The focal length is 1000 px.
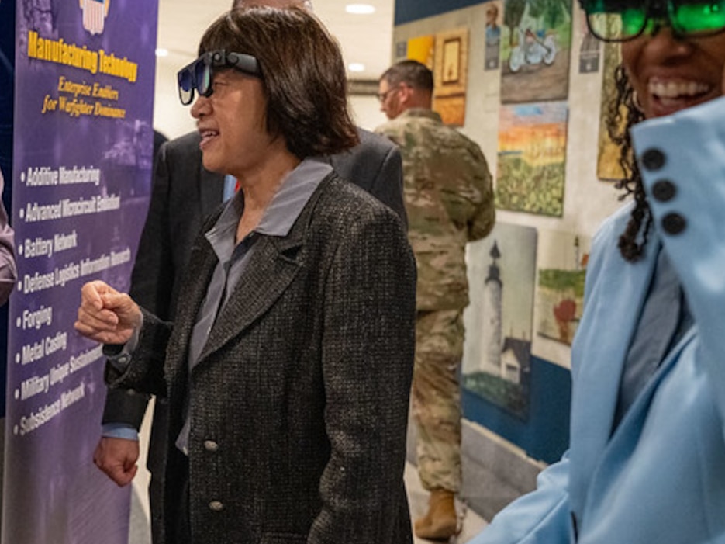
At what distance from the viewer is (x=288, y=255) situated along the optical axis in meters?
1.53

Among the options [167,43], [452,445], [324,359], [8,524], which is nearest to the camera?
[324,359]

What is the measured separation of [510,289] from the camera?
5.79 meters

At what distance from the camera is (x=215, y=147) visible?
166 centimetres

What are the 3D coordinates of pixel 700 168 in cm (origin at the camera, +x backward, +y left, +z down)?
(-73, -24, -7)

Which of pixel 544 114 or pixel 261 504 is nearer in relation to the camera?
pixel 261 504

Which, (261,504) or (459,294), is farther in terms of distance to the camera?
(459,294)

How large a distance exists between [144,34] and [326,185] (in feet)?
5.55

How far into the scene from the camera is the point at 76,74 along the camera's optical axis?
8.32 feet

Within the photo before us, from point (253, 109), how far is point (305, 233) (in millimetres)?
252

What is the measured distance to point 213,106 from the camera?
1.65 metres

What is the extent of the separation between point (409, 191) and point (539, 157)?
1.09 meters

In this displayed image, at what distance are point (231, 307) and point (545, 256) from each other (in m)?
4.08

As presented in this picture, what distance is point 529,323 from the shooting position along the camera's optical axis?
220 inches

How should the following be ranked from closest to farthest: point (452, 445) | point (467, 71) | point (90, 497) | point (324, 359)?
point (324, 359)
point (90, 497)
point (452, 445)
point (467, 71)

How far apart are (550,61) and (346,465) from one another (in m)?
4.29

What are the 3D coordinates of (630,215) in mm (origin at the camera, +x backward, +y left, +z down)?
(-1041, -269, -58)

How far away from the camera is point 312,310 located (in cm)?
152

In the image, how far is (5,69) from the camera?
250 cm

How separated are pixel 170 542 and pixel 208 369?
334 mm

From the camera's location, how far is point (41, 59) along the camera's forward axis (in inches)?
90.9

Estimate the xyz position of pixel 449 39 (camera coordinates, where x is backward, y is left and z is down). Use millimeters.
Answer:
(-6632, -570, -1528)

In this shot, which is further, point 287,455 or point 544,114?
point 544,114
